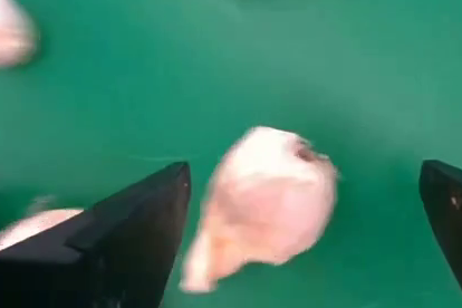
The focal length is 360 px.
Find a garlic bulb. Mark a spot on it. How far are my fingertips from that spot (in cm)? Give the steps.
Where the fingertips would meet: pixel (303, 175), depth ≈ 10.9 cm
Garlic bulb: pixel (260, 200), depth ≈ 10.7 cm
Ahead = object depth − fingertip depth = 10.7 − 10.9 = -0.2 cm
Right of the fingertips ≈ -1.3 cm
Down from the fingertips ≈ 0.7 cm
Distance = √(ahead² + right² + down²) = √((-0.2)² + (-1.3)² + 0.7²) = 1.5 cm
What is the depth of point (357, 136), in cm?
14.1
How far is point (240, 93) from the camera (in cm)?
15.0
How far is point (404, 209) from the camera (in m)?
0.137
